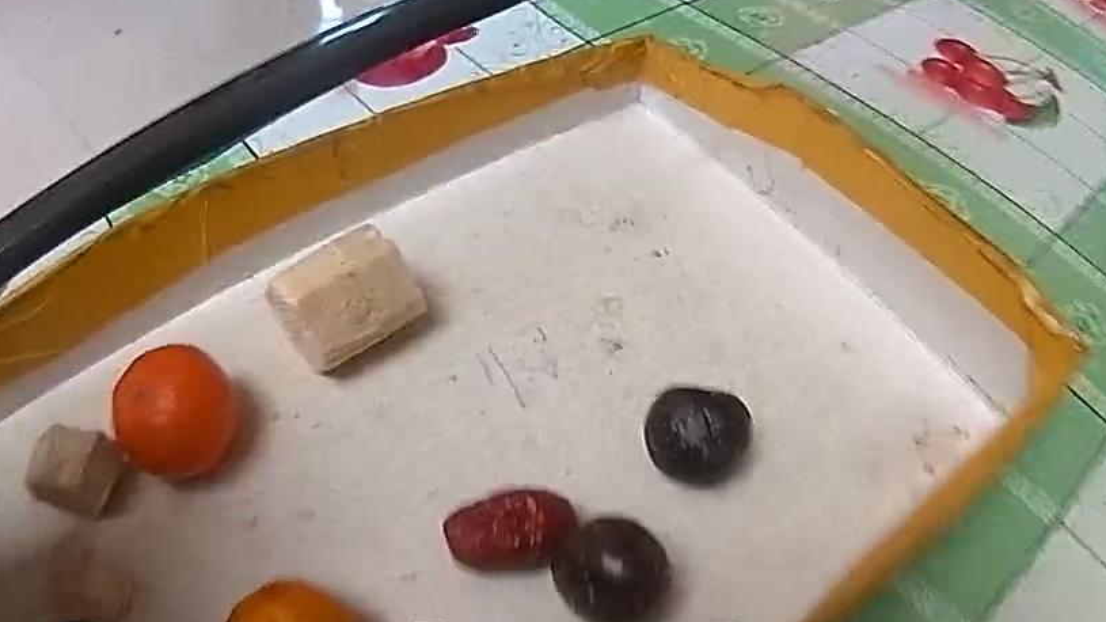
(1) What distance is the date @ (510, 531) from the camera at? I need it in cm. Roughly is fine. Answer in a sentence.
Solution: The date @ (510, 531) sits 19 centimetres from the camera.
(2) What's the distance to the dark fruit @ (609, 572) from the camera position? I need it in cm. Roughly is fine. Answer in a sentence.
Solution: Relative to the camera, the dark fruit @ (609, 572) sits at a depth of 17 centimetres.
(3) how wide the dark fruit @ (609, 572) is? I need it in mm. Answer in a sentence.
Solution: Edge to edge, the dark fruit @ (609, 572) spans 26 millimetres.
